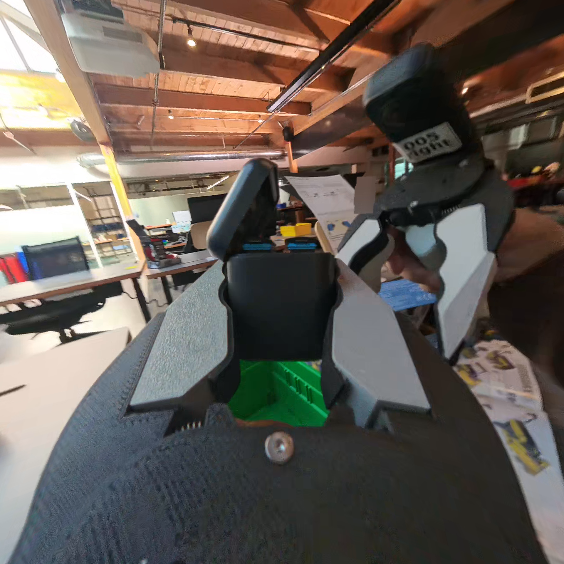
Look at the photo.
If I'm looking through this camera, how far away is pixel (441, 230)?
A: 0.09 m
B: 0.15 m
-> B
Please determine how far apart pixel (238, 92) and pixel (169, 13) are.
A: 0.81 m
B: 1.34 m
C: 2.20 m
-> C
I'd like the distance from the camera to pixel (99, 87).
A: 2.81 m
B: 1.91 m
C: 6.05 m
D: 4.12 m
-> D
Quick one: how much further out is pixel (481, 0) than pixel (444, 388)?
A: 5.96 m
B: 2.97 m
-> B
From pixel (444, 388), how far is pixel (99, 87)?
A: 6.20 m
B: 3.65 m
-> A
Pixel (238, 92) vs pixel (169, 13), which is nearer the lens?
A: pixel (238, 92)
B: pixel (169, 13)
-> B
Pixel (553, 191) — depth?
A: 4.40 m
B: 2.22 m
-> A
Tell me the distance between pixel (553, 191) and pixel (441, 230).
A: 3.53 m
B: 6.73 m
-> B
